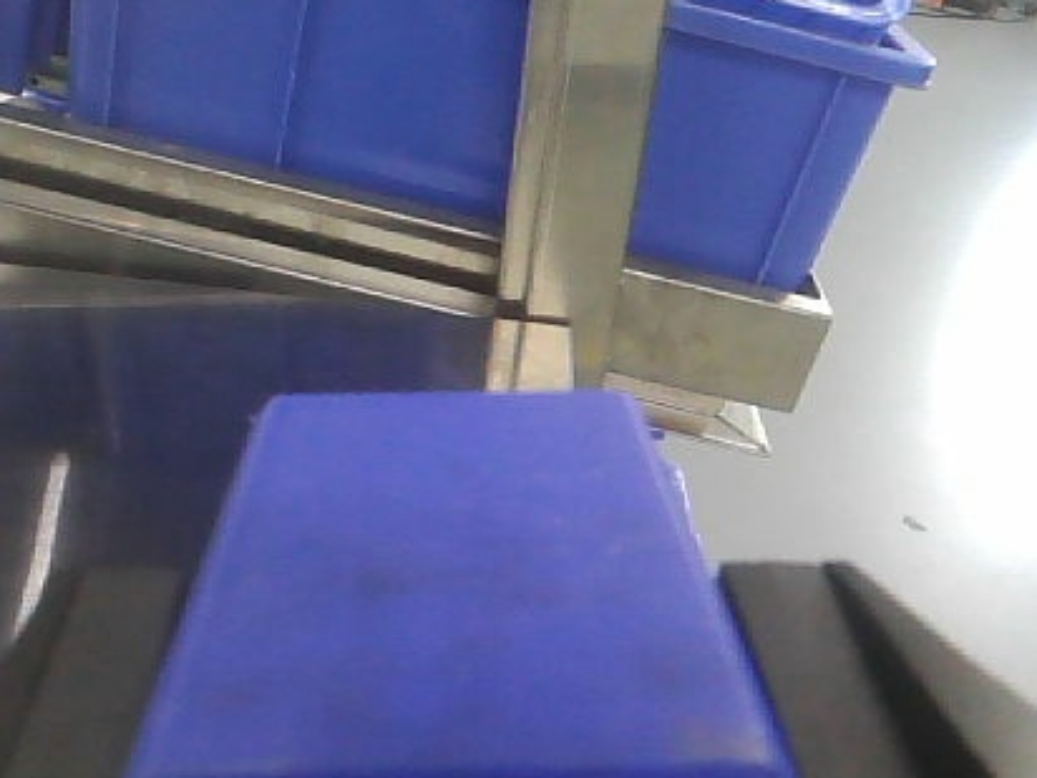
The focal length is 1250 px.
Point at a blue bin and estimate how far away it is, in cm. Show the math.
Location: (461, 716)
Edges: (162, 674), (753, 674)
Span in the image = 753 - 162 = 591 px
Physical span ≈ 4.0 cm
Distance from the camera = focal length · physical span / span in the image = 1250 · 4.0 / 591 = 8.5 cm
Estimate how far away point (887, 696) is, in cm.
9.1
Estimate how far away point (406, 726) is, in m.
0.079
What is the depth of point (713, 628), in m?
0.088
